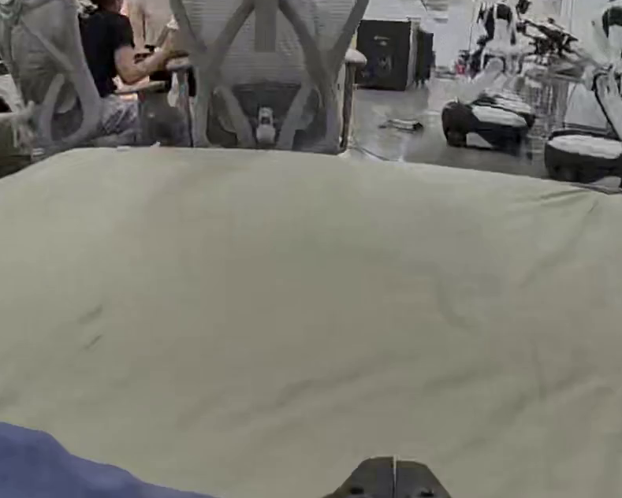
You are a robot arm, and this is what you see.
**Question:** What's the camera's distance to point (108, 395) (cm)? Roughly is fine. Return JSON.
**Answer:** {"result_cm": 35}

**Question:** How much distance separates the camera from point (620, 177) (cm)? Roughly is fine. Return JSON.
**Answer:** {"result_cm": 234}

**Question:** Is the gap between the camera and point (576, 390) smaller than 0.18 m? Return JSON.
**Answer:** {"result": false}

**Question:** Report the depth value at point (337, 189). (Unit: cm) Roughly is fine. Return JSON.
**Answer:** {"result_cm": 84}

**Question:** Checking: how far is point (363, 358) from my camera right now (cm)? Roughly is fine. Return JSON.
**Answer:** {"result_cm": 39}

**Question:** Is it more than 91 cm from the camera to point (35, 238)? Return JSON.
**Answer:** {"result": false}

